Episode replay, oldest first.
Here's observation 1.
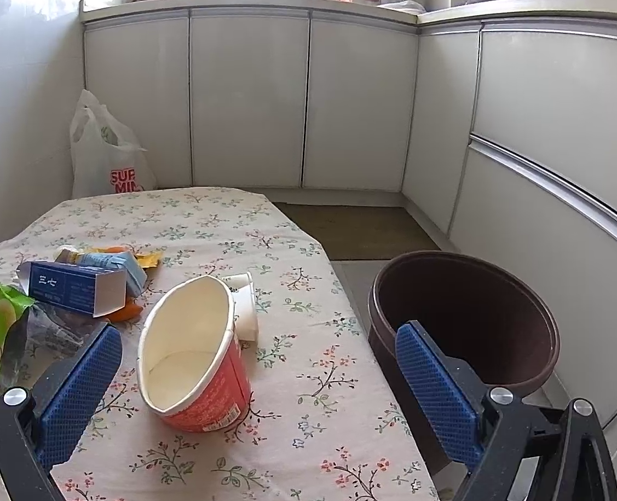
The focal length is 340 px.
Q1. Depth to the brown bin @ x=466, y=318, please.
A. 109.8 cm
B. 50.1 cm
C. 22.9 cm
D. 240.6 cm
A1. B

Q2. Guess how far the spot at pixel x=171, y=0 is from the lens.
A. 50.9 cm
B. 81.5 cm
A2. B

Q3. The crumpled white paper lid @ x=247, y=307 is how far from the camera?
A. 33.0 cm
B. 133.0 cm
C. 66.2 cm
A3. A

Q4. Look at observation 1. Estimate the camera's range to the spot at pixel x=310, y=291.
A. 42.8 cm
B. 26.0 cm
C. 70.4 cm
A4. A

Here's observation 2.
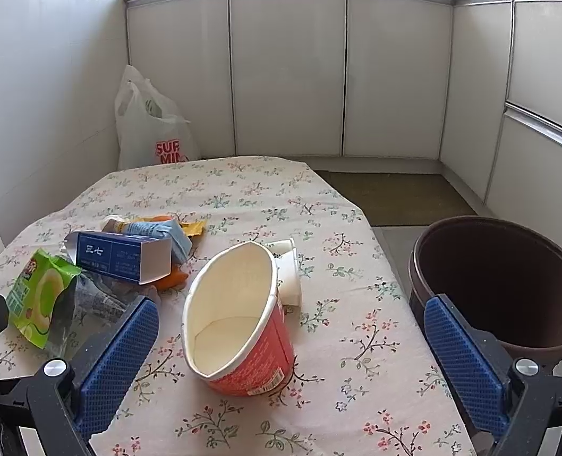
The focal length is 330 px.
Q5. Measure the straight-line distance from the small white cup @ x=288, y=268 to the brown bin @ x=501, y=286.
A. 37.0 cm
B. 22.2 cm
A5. A

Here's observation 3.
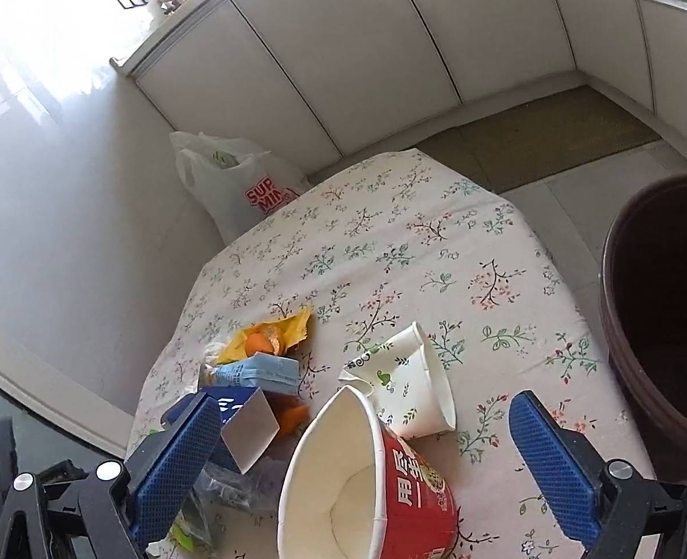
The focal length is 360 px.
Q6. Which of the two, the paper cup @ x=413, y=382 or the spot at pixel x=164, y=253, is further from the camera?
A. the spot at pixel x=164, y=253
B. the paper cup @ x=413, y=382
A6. A

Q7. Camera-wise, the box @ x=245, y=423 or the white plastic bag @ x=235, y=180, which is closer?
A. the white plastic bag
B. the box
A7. B

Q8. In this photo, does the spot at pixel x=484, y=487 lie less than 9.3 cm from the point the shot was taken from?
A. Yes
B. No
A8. B

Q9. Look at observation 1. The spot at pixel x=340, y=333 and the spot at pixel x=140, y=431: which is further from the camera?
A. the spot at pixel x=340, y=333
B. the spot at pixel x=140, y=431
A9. A

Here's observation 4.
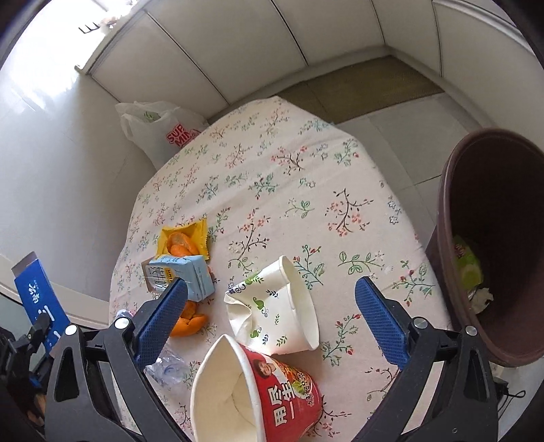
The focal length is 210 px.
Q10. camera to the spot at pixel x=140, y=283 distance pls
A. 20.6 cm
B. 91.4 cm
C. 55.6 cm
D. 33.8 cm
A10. D

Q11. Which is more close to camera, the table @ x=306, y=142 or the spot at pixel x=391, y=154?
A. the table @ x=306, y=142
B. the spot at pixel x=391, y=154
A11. A

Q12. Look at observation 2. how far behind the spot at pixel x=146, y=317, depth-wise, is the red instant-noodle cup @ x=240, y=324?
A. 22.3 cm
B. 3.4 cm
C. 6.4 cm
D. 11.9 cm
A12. A

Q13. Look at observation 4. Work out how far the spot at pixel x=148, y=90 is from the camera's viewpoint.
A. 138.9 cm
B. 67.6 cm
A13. B

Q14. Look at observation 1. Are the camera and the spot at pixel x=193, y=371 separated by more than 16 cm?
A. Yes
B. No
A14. A

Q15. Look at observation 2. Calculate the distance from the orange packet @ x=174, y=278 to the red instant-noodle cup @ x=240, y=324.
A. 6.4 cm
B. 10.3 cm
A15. B

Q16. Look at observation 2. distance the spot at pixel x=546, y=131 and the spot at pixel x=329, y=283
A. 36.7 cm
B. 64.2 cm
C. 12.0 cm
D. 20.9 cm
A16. B

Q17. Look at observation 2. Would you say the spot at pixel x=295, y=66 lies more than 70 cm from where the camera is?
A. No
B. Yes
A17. B

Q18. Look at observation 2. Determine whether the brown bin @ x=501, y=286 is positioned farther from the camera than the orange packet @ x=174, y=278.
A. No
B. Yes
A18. B

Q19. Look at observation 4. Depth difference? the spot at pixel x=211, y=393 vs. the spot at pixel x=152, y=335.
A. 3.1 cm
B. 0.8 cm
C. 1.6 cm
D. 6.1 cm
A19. D

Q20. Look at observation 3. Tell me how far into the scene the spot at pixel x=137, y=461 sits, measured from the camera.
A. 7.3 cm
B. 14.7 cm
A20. A

